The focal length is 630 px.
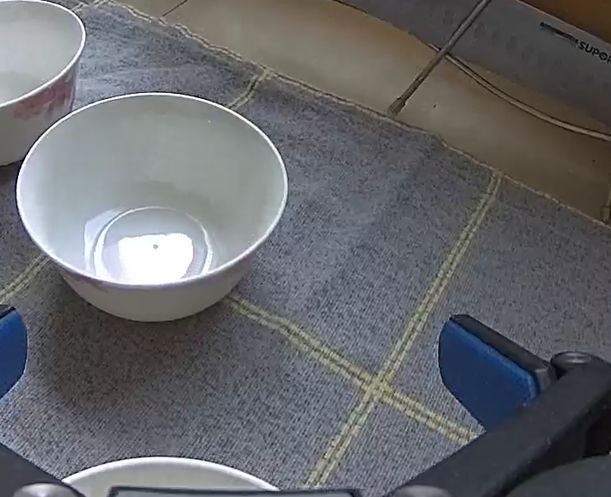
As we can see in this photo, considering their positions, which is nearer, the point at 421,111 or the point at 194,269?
the point at 194,269

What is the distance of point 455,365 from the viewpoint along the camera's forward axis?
0.131 m

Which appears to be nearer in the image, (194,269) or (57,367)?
(57,367)

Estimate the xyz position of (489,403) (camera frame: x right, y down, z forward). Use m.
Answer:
(0.035, 0.030, 0.116)

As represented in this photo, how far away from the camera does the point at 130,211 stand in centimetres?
29.8

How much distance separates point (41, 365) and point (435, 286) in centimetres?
18.2

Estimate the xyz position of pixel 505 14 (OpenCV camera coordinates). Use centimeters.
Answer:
(11.4, -12.6, 32.8)

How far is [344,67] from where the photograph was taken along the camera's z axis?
1.345 feet

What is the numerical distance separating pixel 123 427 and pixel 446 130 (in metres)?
0.255

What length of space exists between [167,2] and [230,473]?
368 mm

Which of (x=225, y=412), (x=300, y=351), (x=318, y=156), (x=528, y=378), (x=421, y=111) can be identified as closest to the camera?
(x=528, y=378)

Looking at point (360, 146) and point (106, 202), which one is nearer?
point (106, 202)

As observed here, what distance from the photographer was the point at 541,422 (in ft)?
0.250

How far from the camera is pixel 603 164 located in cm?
38.3

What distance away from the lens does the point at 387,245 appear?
316mm

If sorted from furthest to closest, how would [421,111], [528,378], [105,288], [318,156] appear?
[421,111] > [318,156] > [105,288] > [528,378]

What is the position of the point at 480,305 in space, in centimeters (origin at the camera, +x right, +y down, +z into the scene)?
(8.5, 2.9, 30.1)

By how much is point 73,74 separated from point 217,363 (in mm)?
158

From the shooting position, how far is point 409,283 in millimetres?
304

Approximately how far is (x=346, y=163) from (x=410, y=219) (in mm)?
49

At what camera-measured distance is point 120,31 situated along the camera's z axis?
398 millimetres

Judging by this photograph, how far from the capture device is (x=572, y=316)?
0.303 m

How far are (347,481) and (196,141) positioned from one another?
16.4 centimetres
